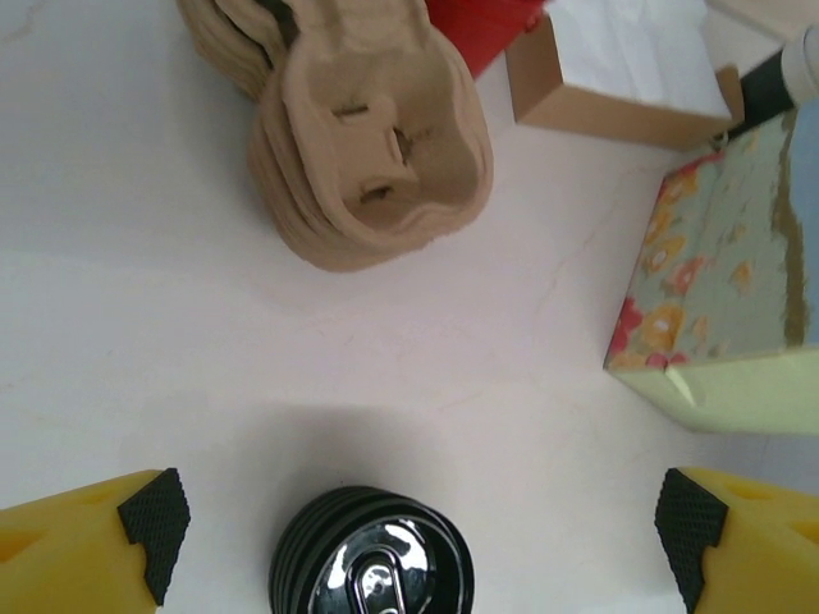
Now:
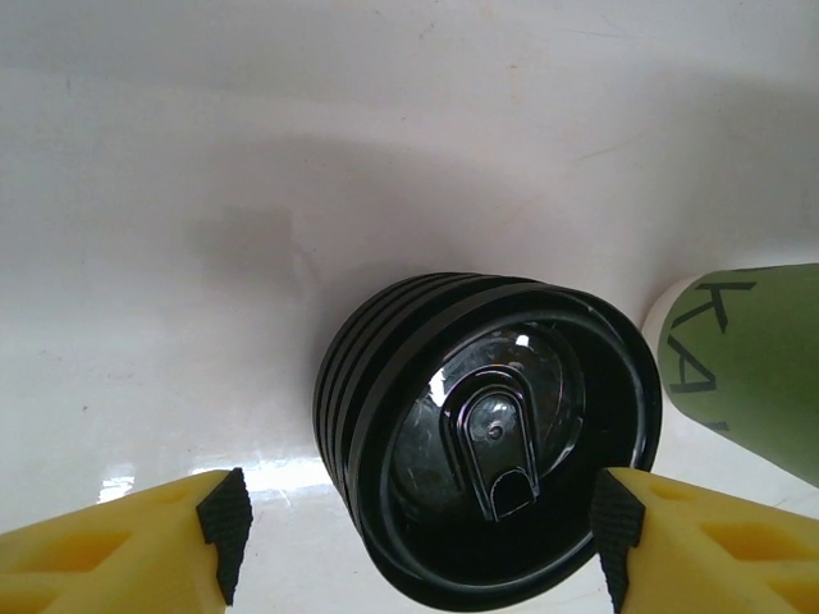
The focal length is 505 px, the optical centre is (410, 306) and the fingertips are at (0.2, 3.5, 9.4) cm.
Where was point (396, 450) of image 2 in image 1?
[318, 598]
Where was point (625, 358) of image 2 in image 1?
[452, 545]
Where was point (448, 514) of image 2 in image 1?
out of view
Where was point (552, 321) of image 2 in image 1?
[413, 521]
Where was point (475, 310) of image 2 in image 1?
[367, 512]
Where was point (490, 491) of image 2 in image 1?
out of view
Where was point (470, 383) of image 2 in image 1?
[364, 555]
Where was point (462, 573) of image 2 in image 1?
out of view
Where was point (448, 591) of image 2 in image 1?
out of view
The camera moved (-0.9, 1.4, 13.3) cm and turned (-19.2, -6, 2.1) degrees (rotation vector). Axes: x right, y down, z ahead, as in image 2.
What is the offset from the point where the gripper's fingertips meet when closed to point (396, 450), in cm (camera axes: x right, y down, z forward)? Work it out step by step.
Match in image 1: (318, 598)
Lens distortion: too large to triangulate
Depth ≈ 13.8 cm
Right of the camera = (x − centre x) × depth / focal length = (396 − 410) × 13.8 / 505 = -0.4 cm
Down from the camera = (y − centre y) × depth / focal length = (450 − 306) × 13.8 / 505 = 3.9 cm
Offset = (right, down, depth) − fingertips = (-0.4, 3.9, 13.8) − (0.2, 3.5, 9.4) = (-0.6, 0.4, 4.4) cm
Between the fingers? no
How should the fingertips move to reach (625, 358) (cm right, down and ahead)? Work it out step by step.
Match in image 1: (452, 545)
Lens distortion: small
Without the rotation = (452, 545) rotated by (19.2, 6, -2.1) degrees = (505, 360)
Parallax in x = 505 − 625 = -120 px
Pixels from centre = 505 − 410 = 95 px
Depth = (focal length × move right − pixels from centre × move ahead) / parallax = (505 × (-0.9) − 95 × 13.3) / (-120) = (-454.5 − 1263.5) / (-120) = -1718 / (-120) = 14.3 cm
Right of the camera = (x − centre x) × depth / focal length = (625 − 410) × 14.3 / 505 = 6.1 cm
Down from the camera = (y − centre y) × depth / focal length = (358 − 306) × 14.3 / 505 = 1.5 cm
Offset = (right, down, depth) − fingertips = (6.1, 1.5, 14.3) − (0.2, 3.5, 9.4) = (5.9, -2.0, 4.9) cm
Between the fingers? no
